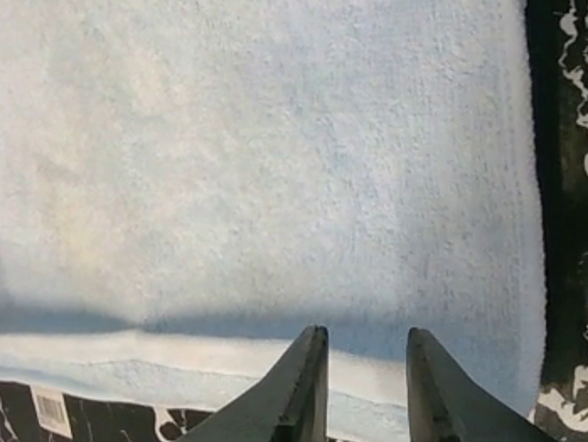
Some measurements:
How far is the surface at (95, 88) from where the picture was taken, in cm? Round it. Return JSON.
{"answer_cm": 25}
Distance from camera: which is greater, the surface at (86, 424) or the surface at (390, 284)? Return JSON.
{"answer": "surface at (86, 424)"}
Find the depth of the surface at (329, 417). Use cm. Round it. Return JSON.
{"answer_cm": 22}
Does the surface at (464, 431) sit beyond the 5.4 centimetres mark from the camera? Return JSON.
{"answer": true}
Tell me the distance from the viewpoint to the surface at (423, 238). Use cm. Round it. Return JSON.
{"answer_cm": 18}
If I'm looking through this camera, how far away is the surface at (317, 248), in cm? Round it. Return JSON.
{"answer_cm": 21}
How far does the surface at (390, 284) sit from the surface at (423, 238), in cm? Round it. Return JSON.
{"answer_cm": 2}
